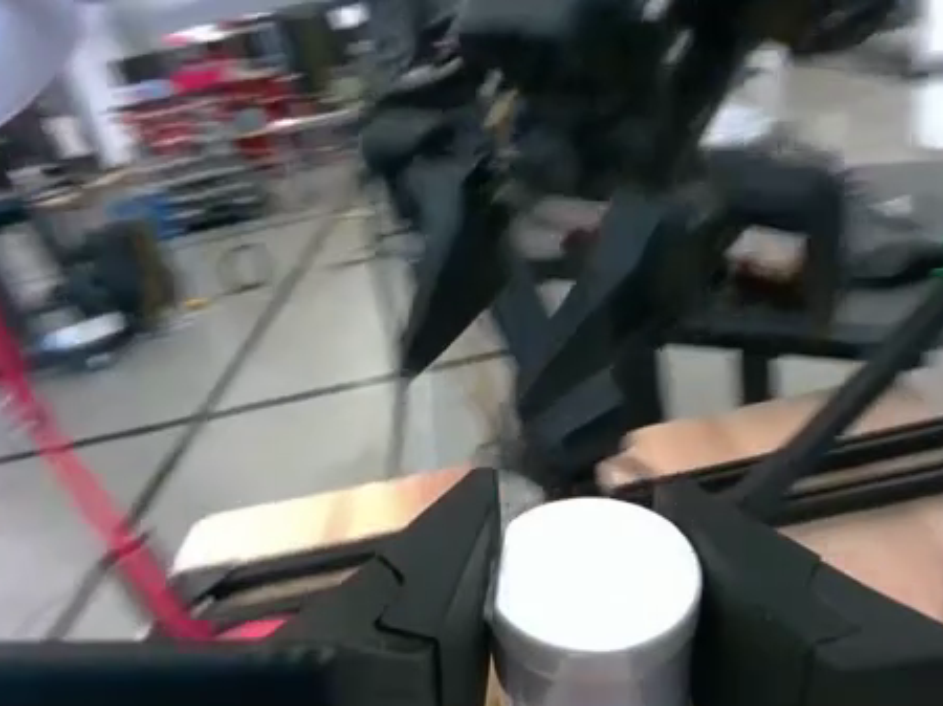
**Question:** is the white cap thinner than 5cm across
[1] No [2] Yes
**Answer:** [2] Yes

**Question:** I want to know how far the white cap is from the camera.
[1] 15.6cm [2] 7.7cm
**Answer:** [2] 7.7cm

